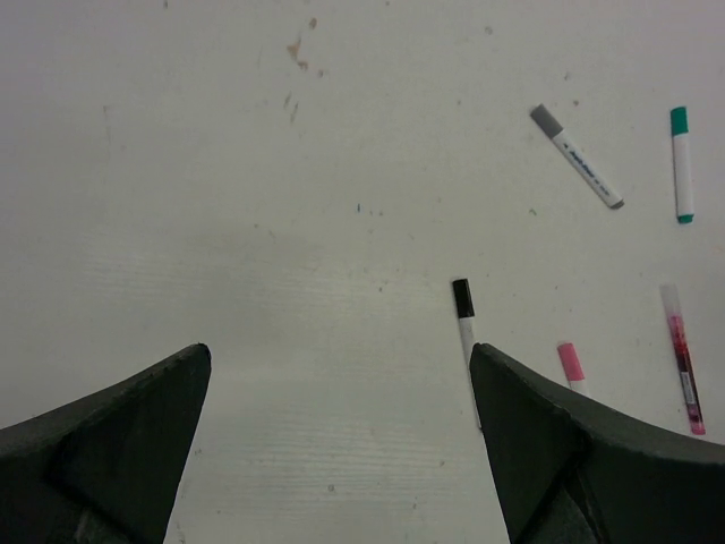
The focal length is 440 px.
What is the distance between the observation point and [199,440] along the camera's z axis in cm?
28.3

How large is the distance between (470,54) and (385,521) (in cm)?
38.7

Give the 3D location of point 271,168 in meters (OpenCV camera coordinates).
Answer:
(-0.071, -0.078, 0.320)

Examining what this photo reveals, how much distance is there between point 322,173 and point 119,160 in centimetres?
13.6

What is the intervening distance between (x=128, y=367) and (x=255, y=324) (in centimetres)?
8.2

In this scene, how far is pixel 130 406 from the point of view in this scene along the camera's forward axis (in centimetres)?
9.6

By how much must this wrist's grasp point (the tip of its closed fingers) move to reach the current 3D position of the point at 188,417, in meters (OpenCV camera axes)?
(-0.045, 0.017, -0.020)

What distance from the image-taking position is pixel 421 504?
323mm

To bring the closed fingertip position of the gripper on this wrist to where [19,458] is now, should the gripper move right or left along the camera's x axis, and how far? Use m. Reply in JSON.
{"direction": "left", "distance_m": 0.044}

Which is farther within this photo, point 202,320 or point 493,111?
point 493,111

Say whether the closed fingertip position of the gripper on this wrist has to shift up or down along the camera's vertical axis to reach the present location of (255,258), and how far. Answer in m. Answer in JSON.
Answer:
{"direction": "up", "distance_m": 0.036}

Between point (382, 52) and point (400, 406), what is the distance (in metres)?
0.282

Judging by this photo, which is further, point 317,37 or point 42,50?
point 317,37

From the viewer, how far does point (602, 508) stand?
0.222ft

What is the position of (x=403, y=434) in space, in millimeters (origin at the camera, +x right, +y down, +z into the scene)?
(25, 117, 326)

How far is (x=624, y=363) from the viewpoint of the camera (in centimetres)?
39.8

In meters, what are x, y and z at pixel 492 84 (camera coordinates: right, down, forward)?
(0.109, -0.170, 0.392)

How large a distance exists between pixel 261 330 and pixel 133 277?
0.089 meters

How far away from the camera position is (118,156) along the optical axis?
289 mm

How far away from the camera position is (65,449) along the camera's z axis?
0.075 metres

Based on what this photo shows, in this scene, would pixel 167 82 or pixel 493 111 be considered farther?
pixel 493 111

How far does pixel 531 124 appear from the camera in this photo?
1.311 feet

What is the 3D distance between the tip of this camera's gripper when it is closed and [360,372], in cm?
17.9

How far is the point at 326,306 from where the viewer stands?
0.320 m

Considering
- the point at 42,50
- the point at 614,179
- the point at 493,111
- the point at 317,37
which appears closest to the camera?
the point at 42,50

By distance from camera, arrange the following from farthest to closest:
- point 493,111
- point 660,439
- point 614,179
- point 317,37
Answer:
point 614,179
point 493,111
point 317,37
point 660,439

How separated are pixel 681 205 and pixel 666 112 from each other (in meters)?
0.102
